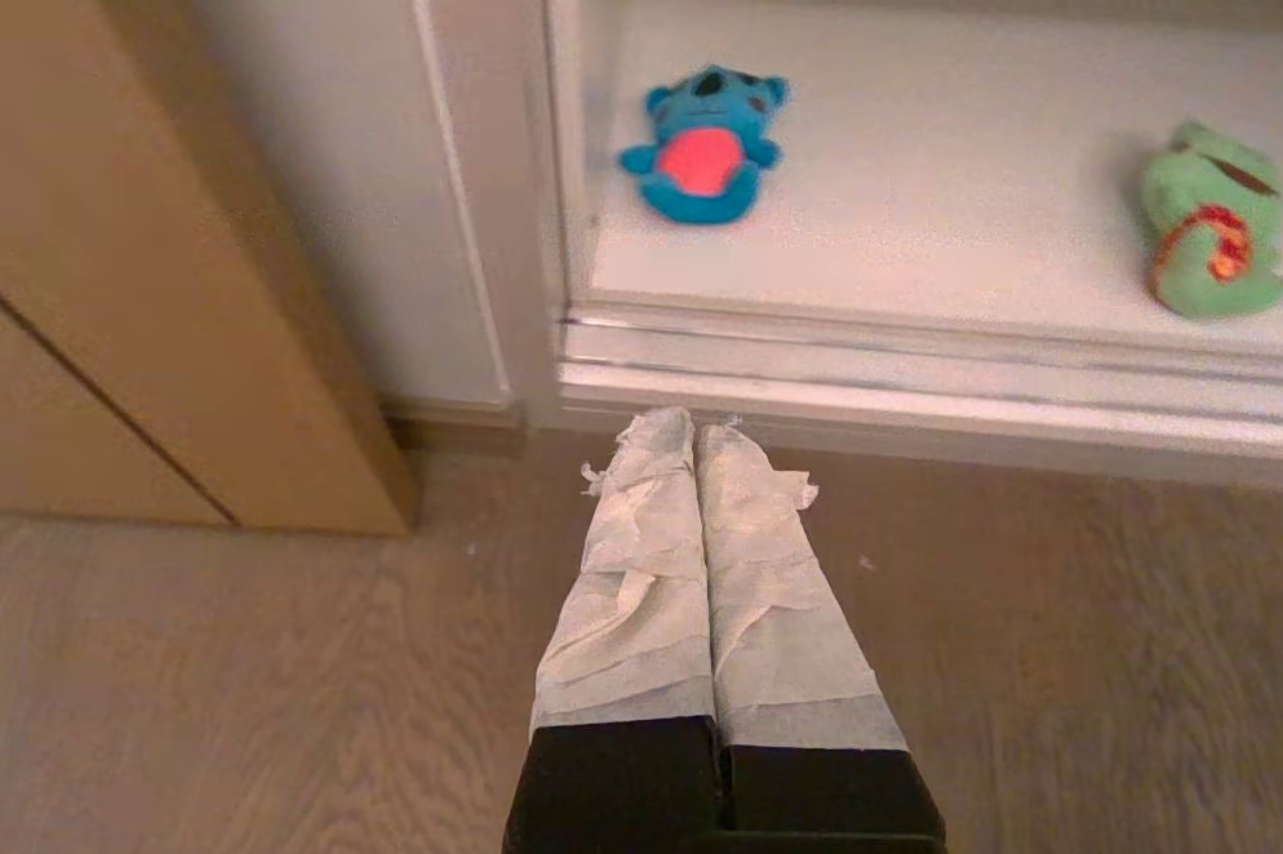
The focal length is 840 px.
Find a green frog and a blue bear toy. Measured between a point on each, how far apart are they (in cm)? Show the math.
Green frog: pixel (1210, 178), depth ≈ 72.0 cm
Blue bear toy: pixel (711, 152), depth ≈ 74.4 cm
Offset in the image plane ≈ 43.0 cm
Depth offset = 74.4 − 72.0 = 2.4 cm
Straight-line distance = √(offset in the image plane² + depth offset²) = √(43.0² + 2.4²) = 43.1 cm
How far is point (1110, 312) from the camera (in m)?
0.76
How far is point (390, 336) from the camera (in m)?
0.65
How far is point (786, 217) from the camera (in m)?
0.80
